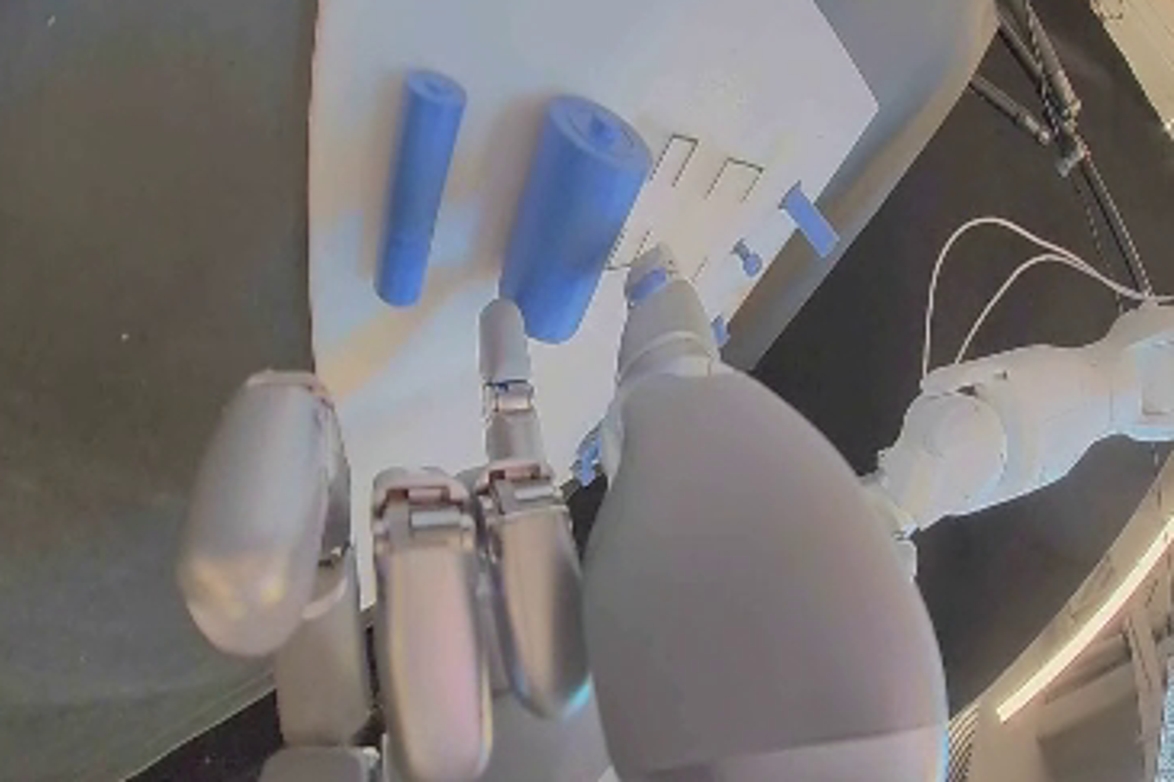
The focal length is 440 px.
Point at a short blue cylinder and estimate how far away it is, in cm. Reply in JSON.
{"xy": [590, 165], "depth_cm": 10.1}
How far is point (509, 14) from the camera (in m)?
0.08
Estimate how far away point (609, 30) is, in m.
0.10
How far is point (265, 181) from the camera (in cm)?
7.4
